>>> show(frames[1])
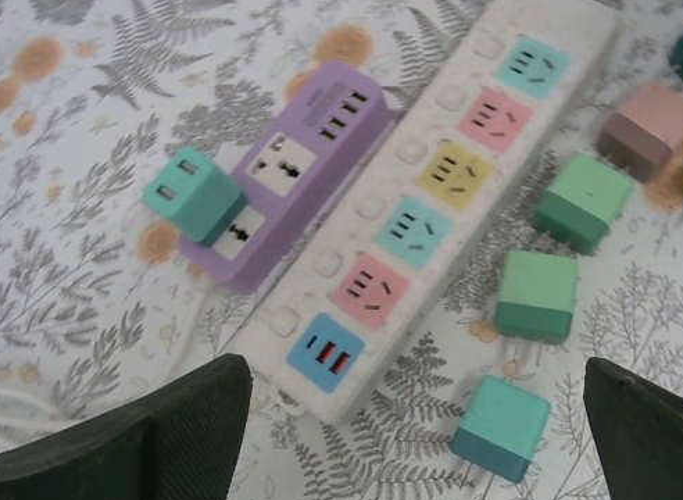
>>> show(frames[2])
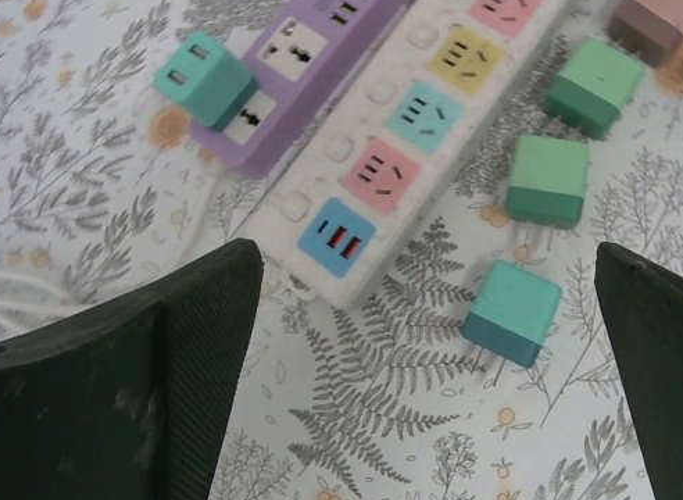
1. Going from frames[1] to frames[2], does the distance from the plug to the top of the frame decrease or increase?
decrease
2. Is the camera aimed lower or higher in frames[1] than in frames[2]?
higher
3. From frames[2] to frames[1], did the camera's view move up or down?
up
